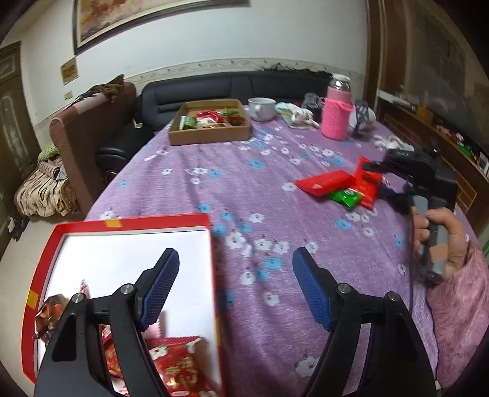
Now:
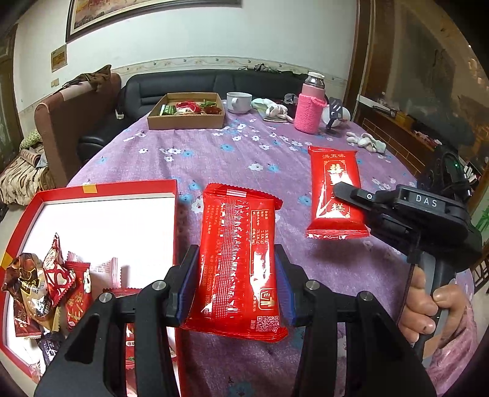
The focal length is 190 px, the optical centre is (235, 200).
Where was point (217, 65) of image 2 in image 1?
[232, 68]
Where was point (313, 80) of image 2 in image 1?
[338, 83]
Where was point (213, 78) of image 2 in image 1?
[230, 81]
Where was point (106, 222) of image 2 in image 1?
[135, 261]
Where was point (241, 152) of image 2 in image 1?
[272, 169]
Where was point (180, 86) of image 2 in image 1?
[197, 91]
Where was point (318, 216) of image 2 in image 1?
moved
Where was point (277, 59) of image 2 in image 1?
[292, 57]
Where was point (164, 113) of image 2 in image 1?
[185, 126]
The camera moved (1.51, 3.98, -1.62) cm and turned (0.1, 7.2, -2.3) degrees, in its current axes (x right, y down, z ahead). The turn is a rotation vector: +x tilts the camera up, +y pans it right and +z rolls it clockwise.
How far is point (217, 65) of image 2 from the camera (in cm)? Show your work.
In image 1: (232, 68)
Lens distortion: too large to triangulate
Depth by eye ≈ 137.0 cm
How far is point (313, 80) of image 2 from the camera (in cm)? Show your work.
In image 1: (338, 83)
Lens distortion: too large to triangulate
Depth by eye ≈ 40.4 cm
